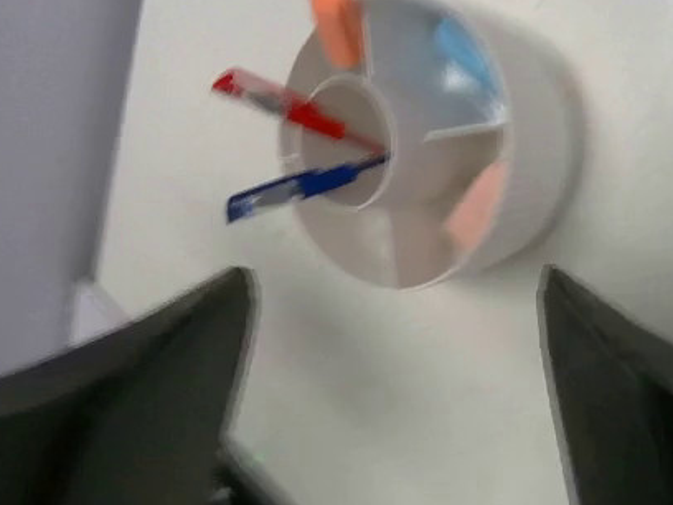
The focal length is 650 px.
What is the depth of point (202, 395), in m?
0.117
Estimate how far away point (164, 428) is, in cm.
10.1
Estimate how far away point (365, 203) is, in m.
0.295
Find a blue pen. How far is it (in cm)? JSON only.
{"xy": [304, 185], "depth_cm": 30.3}
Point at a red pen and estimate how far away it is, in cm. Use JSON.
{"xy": [238, 83], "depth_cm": 28.8}
